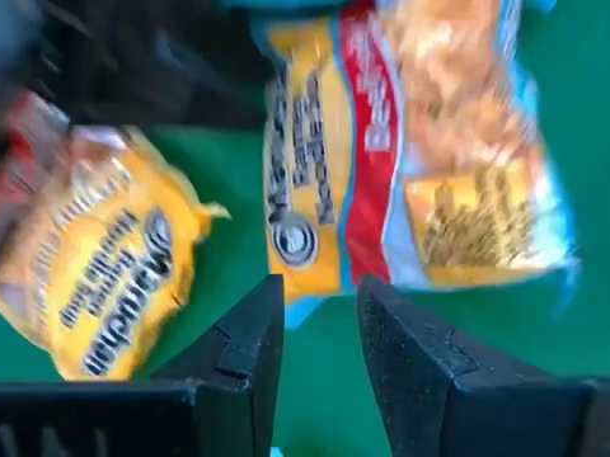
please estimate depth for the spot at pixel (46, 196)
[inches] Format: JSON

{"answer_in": 7.8}

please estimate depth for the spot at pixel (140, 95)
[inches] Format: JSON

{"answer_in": 6.3}

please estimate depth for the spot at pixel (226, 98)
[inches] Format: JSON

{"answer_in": 6.7}

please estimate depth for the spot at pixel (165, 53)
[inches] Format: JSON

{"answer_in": 5.9}

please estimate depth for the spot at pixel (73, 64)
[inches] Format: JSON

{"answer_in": 5.3}

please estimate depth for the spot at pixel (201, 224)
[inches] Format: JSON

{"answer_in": 7.0}

